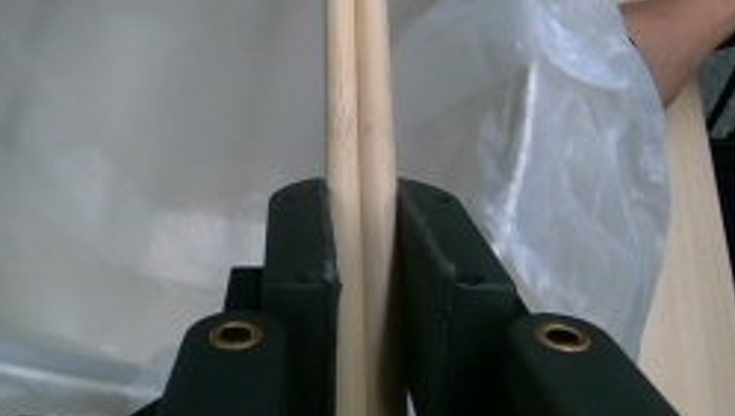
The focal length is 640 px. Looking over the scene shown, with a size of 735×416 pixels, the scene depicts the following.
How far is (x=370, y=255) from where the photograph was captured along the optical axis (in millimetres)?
97

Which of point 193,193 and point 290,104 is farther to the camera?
point 193,193

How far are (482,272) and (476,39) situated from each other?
122 millimetres

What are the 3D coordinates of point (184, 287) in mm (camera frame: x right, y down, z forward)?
(-112, 49, 384)

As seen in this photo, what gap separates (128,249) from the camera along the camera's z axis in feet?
1.13

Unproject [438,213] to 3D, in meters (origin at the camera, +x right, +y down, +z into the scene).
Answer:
(0.010, 0.001, 0.095)

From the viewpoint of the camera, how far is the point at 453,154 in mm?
190

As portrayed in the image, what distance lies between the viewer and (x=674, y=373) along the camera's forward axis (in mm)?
377

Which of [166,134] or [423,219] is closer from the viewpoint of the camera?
[423,219]

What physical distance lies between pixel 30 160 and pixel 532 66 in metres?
0.20

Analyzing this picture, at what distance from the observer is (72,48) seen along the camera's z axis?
0.852ft

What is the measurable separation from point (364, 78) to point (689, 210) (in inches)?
13.93

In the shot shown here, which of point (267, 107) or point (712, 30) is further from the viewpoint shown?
point (712, 30)

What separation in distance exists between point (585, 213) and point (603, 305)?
23 millimetres

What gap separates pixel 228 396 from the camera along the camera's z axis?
0.198ft

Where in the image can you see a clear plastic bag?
[163, 131]

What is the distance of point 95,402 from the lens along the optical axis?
5.57 inches

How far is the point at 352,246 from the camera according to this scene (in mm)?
97
